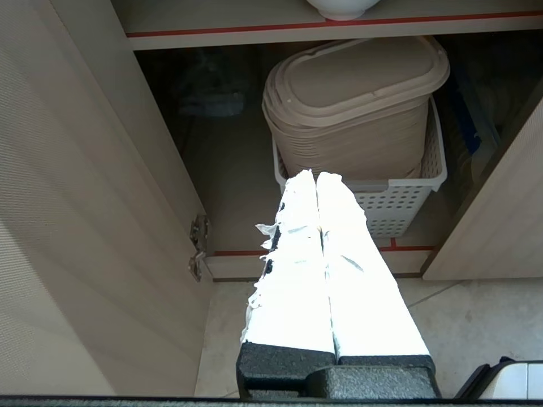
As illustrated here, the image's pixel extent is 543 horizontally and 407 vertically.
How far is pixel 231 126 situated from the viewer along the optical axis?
91.8 centimetres

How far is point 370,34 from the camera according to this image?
0.397 meters

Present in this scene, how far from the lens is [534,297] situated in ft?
2.285

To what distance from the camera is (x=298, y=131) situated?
19.31 inches

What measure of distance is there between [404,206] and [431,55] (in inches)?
9.35

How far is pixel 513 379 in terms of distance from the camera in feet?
1.358

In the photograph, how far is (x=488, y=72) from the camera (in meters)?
0.629

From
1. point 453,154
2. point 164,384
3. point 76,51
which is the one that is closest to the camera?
point 76,51

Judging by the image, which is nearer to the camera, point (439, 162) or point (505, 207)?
point (505, 207)

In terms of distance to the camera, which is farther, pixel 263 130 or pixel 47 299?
pixel 263 130

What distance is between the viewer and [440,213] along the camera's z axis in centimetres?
70.7

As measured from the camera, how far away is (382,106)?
18.40 inches

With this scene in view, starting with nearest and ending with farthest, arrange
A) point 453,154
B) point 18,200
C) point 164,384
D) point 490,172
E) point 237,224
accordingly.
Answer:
point 18,200 → point 490,172 → point 164,384 → point 453,154 → point 237,224

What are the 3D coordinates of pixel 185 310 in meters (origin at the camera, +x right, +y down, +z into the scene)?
(-0.135, 0.167, 0.577)

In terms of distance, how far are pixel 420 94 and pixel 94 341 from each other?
463mm

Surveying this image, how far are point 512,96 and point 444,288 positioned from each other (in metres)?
0.376

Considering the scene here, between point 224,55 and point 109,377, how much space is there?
2.614ft

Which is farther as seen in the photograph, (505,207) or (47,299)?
(505,207)

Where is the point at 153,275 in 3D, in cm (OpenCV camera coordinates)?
(-14.9, 9.0, 46.6)

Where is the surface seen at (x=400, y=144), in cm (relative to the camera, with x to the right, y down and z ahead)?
(19.2, -8.7, 54.3)

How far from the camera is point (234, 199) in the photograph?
790mm

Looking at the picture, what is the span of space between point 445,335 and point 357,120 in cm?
46.2

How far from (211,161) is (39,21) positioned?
582 mm
